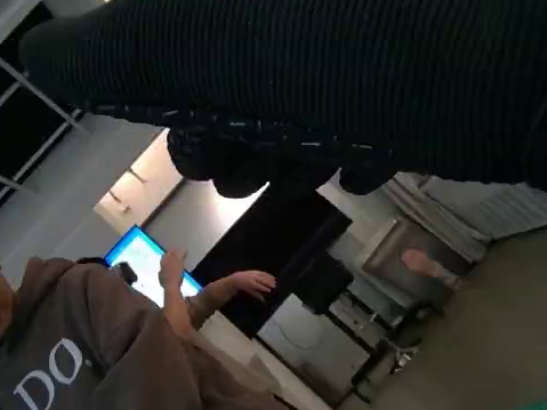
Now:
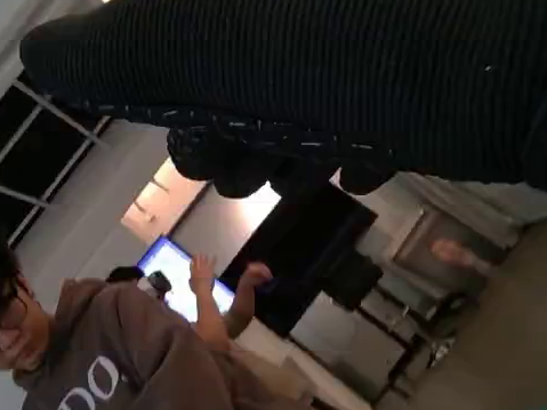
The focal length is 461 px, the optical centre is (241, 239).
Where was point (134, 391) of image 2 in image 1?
[97, 376]
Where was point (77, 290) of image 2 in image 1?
[43, 269]
